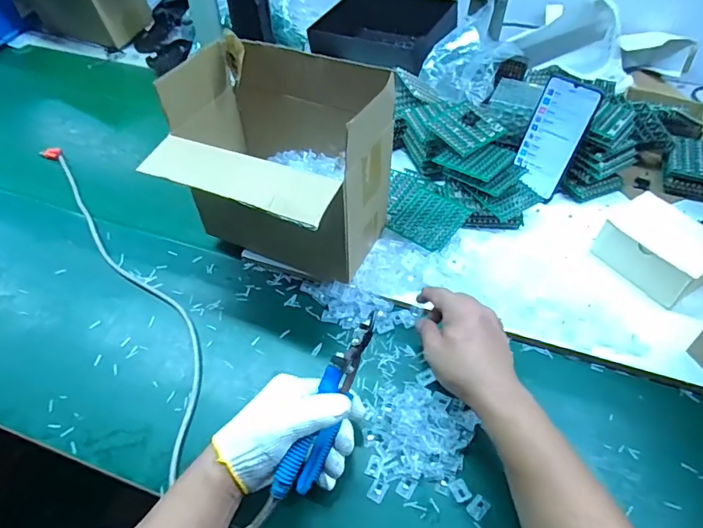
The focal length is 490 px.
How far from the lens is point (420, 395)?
0.535 meters

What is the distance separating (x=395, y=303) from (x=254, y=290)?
0.187 meters

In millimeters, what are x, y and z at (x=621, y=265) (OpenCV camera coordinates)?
(339, 2, 612)

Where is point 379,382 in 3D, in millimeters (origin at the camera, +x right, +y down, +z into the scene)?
(33, 136, 559)

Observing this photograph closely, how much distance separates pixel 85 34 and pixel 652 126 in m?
1.103

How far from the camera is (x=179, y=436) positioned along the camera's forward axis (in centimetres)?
52.3

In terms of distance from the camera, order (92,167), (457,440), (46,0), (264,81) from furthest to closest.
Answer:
1. (46,0)
2. (92,167)
3. (264,81)
4. (457,440)

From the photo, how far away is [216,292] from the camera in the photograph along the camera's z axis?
64.4 centimetres

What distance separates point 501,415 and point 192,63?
501 millimetres

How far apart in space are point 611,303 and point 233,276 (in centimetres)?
47.8

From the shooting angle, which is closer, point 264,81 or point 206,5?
point 264,81

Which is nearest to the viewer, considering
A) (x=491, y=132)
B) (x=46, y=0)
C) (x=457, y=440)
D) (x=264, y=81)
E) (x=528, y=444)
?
(x=528, y=444)

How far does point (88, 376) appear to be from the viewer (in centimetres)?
57.3

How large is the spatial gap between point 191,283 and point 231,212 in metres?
0.109

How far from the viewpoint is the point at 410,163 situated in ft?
2.545

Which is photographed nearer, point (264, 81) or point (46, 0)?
point (264, 81)

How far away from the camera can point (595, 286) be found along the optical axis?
58.8 cm

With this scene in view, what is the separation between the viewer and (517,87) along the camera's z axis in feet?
2.445

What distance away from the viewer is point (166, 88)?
535 millimetres

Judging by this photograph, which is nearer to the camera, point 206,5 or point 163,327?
point 163,327

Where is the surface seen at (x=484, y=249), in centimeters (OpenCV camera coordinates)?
(17.0, -1.8, 62.2)

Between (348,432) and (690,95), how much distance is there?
92.8 cm

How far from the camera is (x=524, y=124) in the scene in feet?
2.323
